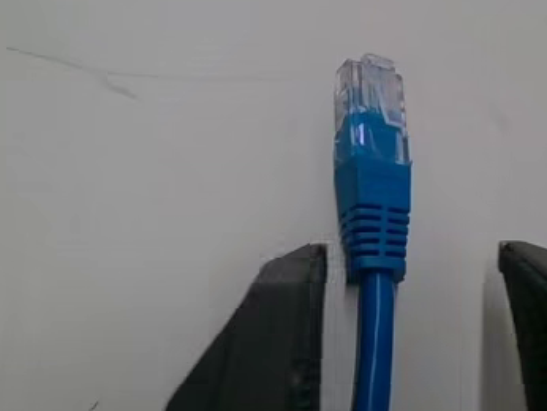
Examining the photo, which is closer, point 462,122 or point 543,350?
point 543,350

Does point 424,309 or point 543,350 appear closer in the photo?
point 543,350

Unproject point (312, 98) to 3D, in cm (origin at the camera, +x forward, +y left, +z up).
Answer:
(12.4, -0.8, 2.1)

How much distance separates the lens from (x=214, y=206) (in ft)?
0.372

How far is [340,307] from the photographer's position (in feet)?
0.347

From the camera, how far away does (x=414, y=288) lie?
10.8 cm

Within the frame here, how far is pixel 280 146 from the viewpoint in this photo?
4.70 inches

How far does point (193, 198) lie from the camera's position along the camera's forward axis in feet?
0.373

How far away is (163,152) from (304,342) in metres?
0.058

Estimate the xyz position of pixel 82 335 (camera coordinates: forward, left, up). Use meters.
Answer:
(0.102, 0.030, -0.021)

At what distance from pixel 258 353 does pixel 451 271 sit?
52mm

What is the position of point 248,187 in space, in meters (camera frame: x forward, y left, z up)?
(0.115, 0.004, 0.003)

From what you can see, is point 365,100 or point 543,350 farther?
point 365,100

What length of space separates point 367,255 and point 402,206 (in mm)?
10

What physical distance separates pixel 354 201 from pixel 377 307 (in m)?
0.018

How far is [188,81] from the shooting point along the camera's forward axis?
12.4 cm

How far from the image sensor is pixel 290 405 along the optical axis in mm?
63

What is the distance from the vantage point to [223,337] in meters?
0.072

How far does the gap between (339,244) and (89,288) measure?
42mm

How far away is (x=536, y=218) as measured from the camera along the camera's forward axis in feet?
0.378

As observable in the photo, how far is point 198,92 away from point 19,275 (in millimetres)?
46
